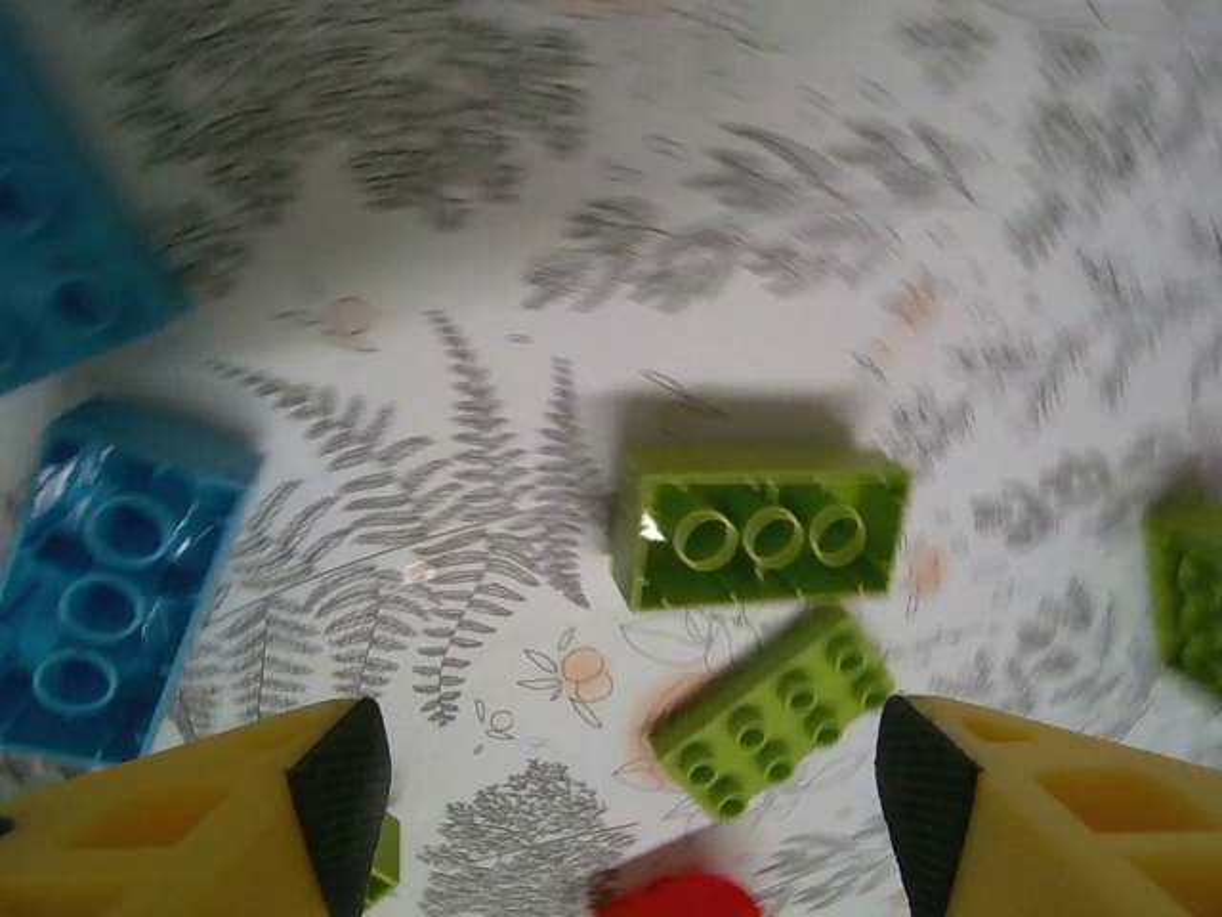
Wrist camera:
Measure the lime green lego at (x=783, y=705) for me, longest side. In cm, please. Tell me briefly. Somewhere around 6.2 centimeters.
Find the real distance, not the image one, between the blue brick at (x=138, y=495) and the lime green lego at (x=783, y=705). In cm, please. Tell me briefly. Roughly 15.5 centimeters in a straight line.
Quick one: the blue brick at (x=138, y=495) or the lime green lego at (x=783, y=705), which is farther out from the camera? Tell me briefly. The lime green lego is further.
